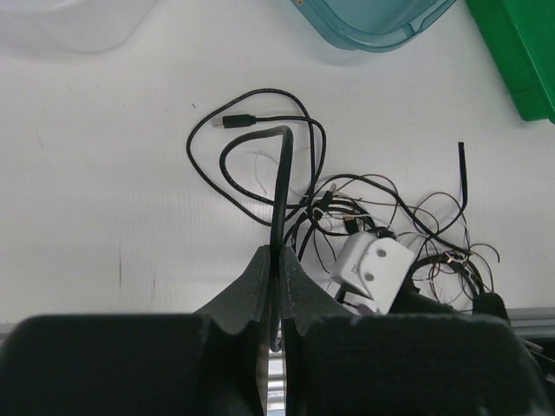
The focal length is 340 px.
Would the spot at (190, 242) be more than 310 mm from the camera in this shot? yep
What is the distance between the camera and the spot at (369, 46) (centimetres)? 37.8
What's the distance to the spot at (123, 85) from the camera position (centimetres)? 41.8
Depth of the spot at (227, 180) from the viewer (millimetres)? 438
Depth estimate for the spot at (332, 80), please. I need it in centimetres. 45.6
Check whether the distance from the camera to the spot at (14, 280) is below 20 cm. nope
